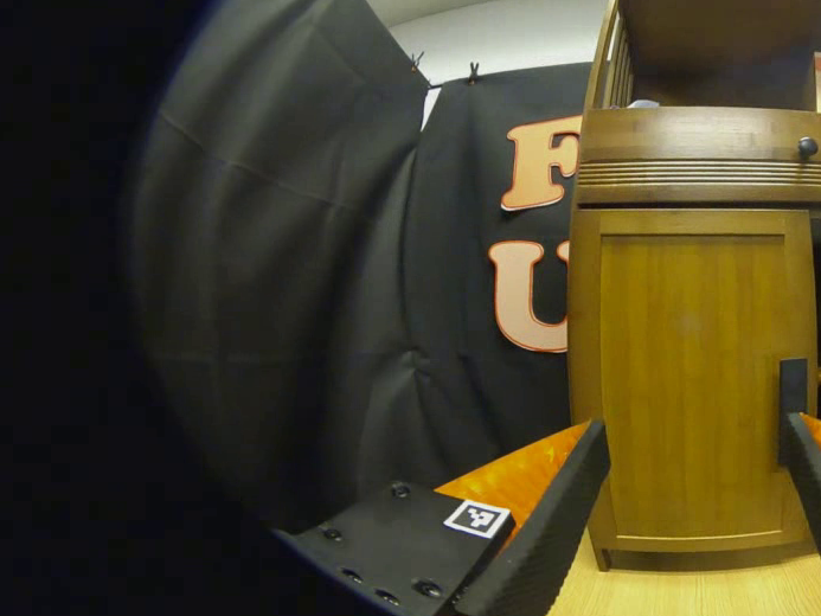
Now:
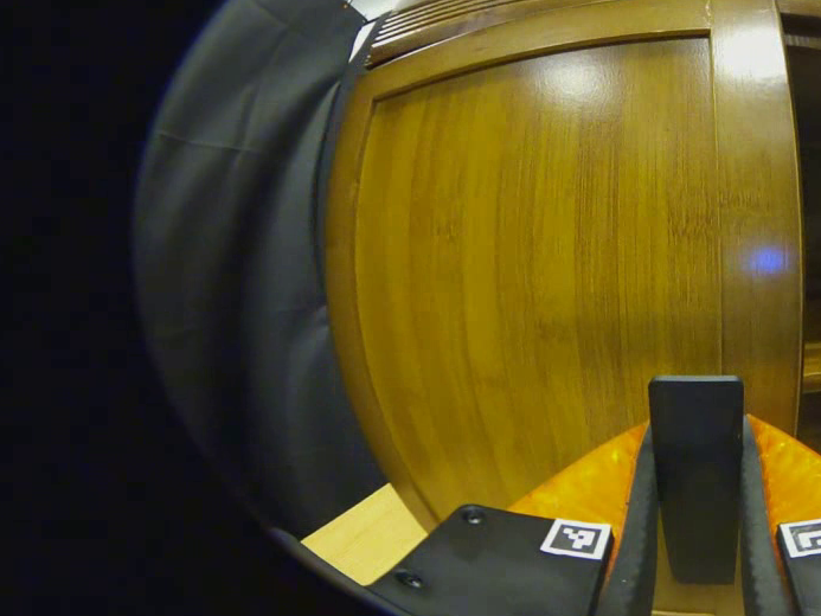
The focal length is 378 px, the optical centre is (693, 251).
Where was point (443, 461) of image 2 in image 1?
[645, 433]
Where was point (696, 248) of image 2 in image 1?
[785, 318]
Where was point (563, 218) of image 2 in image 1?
[730, 306]
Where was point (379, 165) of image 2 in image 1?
[617, 273]
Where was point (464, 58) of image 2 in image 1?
[669, 221]
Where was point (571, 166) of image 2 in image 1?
[733, 284]
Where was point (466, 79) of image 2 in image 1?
[671, 234]
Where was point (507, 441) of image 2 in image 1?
[693, 412]
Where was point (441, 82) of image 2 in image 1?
[654, 232]
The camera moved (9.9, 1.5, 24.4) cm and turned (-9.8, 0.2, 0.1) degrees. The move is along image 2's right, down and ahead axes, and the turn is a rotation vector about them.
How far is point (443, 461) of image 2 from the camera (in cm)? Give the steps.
Match in image 1: (645, 433)
Lens distortion: too large to triangulate
Depth ~ 15.9 cm
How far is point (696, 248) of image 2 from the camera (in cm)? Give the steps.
Match in image 1: (785, 318)
Lens distortion: too large to triangulate
Depth ~ 16.7 cm
